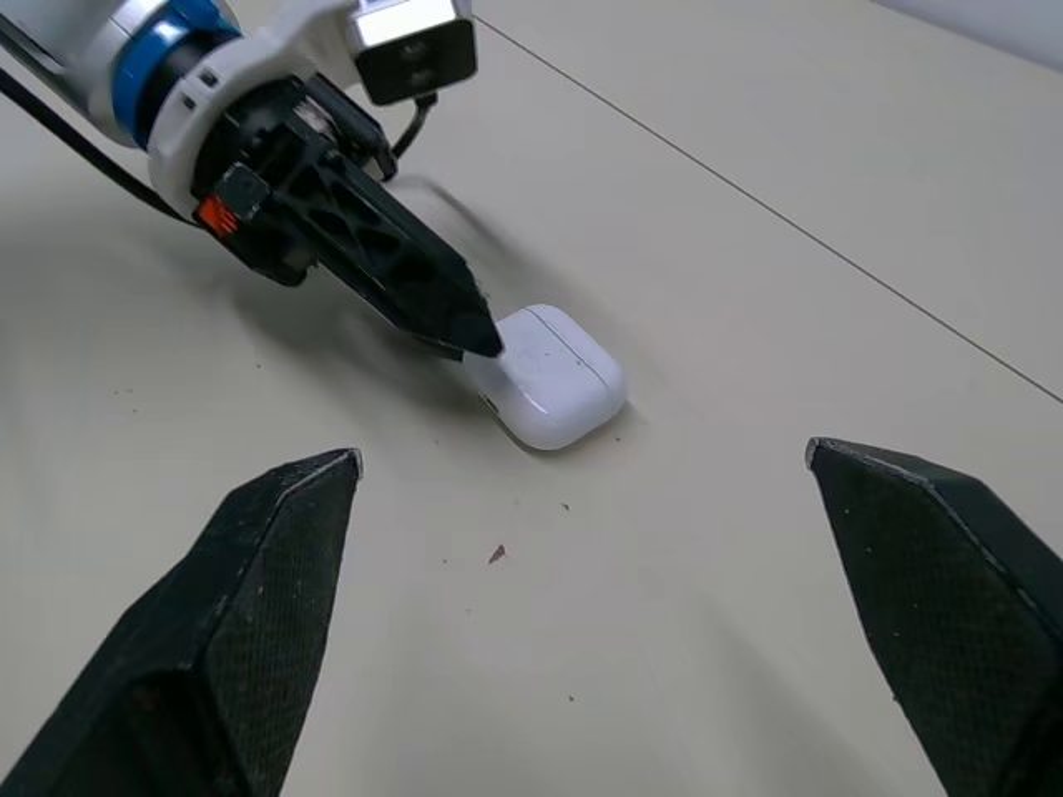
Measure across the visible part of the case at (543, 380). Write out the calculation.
Physical size ~ 4.5 cm
Edge pixels: (501, 423), (588, 336)
Apparent size = sqrt((588 - 501)**2 + (423 - 336)**2) = 123 px
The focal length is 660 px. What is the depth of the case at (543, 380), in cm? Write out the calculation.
Depth = focal length * physical size / apparent size = 660 * 4.5 / 123 = 24.1 cm
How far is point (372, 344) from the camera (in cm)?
25.5
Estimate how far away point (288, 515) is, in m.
0.075
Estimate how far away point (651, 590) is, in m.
0.191
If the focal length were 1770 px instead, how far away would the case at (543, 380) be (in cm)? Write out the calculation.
Depth = focal length * physical size / apparent size = 1770 * 4.5 / 123 = 64.8 cm
